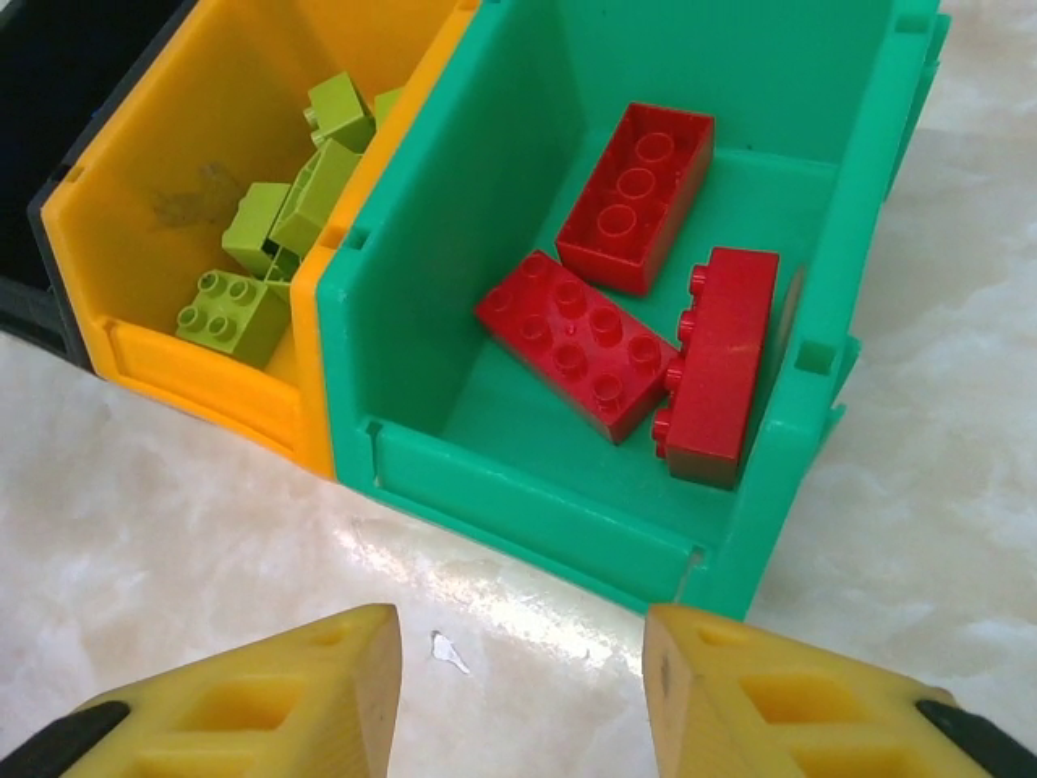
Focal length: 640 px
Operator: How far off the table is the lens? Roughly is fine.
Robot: 8 in.
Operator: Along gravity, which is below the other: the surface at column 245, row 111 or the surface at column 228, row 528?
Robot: The surface at column 228, row 528.
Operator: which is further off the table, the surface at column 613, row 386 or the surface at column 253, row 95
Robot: The surface at column 253, row 95.
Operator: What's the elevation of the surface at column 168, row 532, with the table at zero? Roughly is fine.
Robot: 0 in.
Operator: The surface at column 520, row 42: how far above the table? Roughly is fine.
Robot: 3 in.
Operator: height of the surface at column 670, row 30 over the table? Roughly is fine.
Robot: 2 in.
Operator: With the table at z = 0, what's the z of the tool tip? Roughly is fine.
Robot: 4 in.
